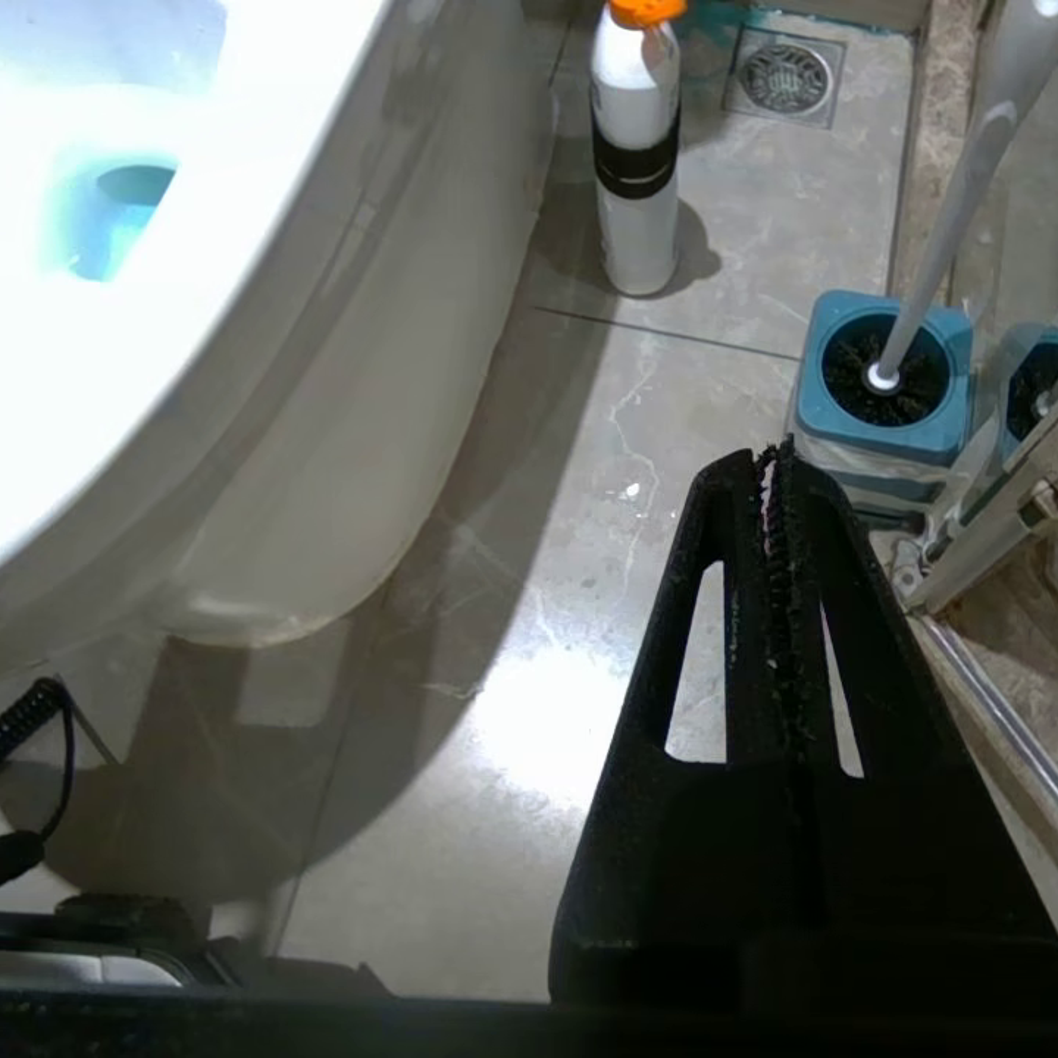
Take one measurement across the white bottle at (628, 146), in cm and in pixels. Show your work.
Physical span: about 5.5 cm
Endpoints: (594, 145), (677, 148)
Span in pixels = sqrt((677 - 594)^2 + (148 - 145)^2) = 83 px
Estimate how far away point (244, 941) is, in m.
0.63
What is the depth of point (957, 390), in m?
0.56
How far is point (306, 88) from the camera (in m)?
0.35
